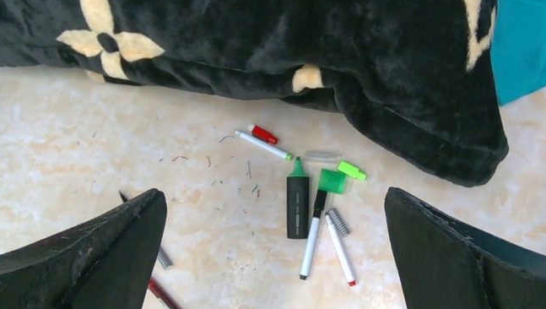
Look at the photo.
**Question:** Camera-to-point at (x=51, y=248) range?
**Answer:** ~87 mm

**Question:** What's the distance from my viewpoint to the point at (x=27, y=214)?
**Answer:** ~491 mm

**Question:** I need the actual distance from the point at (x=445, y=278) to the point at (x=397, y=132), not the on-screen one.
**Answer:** ~261 mm

